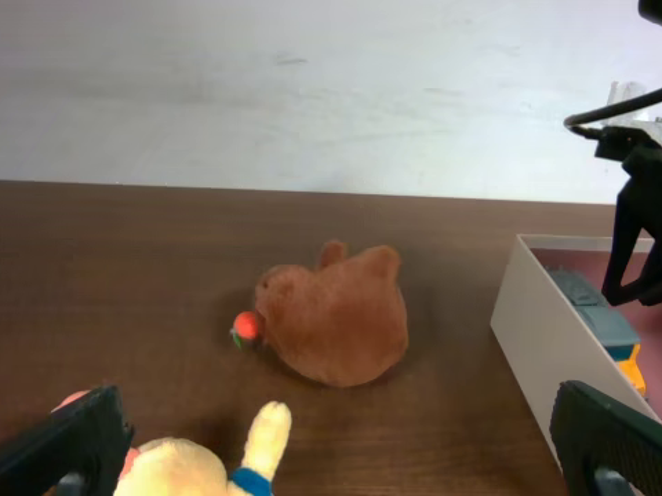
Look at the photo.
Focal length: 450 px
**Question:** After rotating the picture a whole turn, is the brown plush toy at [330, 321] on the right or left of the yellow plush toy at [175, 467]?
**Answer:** Right.

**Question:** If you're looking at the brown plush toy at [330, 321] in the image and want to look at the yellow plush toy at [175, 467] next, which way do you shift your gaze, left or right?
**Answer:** Left.

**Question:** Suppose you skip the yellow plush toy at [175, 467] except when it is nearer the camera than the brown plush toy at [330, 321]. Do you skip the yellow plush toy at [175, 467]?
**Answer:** No.

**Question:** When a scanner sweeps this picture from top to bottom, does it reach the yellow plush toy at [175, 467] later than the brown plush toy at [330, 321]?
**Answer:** Yes.

